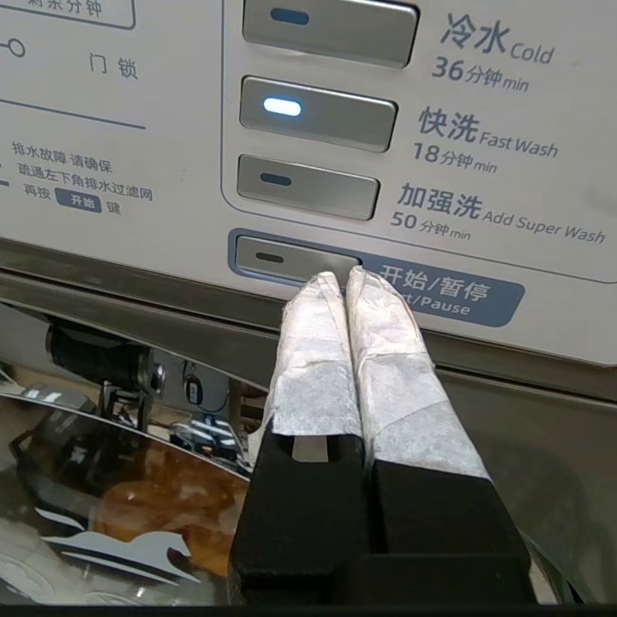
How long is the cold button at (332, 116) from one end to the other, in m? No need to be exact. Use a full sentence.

Along its longest axis, the cold button at (332, 116) measures 0.03 metres.

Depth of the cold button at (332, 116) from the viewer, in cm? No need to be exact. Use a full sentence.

The range from the camera to the cold button at (332, 116) is 10 centimetres.

